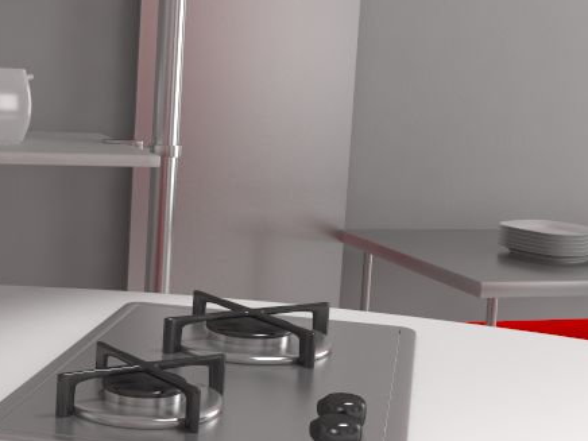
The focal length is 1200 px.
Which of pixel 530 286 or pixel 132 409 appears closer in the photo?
pixel 132 409

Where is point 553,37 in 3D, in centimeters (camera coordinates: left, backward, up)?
(-75, -350, 53)

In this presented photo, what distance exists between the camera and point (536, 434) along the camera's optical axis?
0.92 m

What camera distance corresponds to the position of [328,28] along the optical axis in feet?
10.3

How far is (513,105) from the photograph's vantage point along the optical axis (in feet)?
11.4

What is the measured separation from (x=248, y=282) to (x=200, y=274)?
14 cm

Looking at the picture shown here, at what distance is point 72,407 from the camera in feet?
2.83

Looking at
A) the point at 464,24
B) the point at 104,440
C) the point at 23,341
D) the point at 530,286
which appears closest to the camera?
the point at 104,440

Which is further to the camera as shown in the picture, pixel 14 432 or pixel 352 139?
pixel 352 139

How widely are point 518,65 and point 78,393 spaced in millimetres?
2754

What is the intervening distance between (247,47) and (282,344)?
2052 millimetres

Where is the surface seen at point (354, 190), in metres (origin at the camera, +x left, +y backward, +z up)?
(-0.16, -3.32, 0.08)

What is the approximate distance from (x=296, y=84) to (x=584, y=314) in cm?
122

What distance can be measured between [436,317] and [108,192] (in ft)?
3.44

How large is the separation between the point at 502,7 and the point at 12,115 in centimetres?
155

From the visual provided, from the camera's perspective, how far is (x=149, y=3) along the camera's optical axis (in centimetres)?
294

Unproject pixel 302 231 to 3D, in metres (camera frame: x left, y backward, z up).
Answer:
(-0.02, -3.20, -0.03)

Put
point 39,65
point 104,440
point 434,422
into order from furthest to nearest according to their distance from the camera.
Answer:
point 39,65 → point 434,422 → point 104,440

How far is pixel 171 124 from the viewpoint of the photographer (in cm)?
272

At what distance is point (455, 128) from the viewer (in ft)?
11.2

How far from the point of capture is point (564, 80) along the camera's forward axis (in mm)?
3533

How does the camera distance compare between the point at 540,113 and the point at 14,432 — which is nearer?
the point at 14,432

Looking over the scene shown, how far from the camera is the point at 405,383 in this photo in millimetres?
1012
